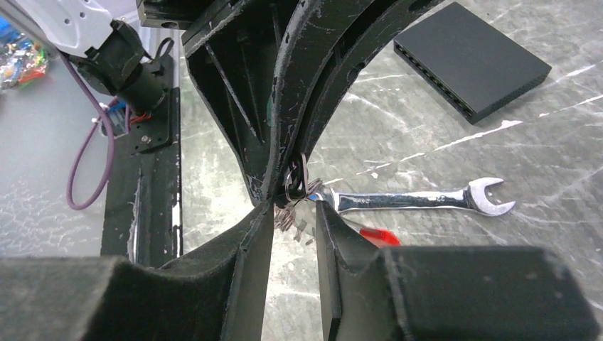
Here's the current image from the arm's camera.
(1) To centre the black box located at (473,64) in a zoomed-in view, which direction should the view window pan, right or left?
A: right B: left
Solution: A: right
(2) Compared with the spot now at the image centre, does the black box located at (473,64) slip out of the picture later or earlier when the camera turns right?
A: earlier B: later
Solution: B: later
